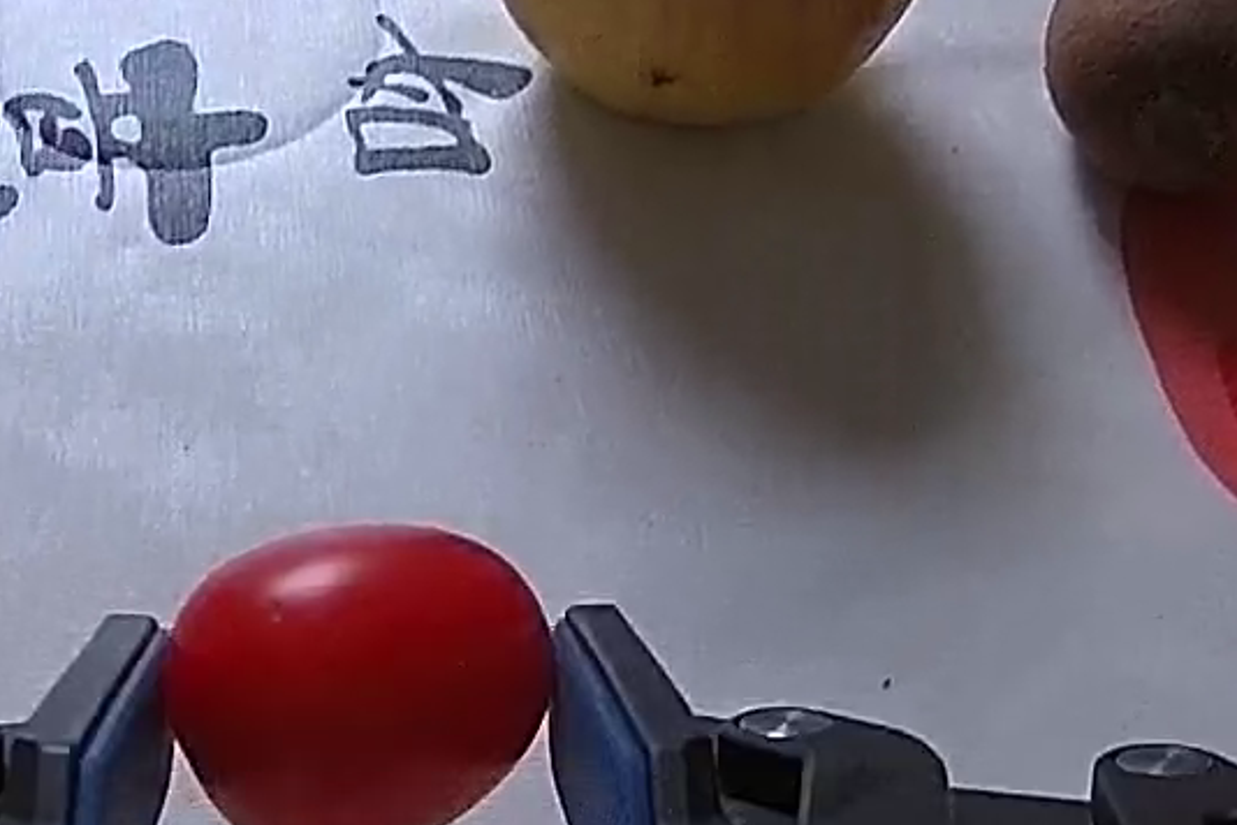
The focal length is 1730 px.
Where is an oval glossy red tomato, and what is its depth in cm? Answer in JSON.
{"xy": [353, 689], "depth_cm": 13.6}
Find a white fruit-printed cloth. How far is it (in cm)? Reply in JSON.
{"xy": [24, 327], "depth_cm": 25.8}
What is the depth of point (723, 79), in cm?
26.0
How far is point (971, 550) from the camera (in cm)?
22.7
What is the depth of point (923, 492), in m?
0.233
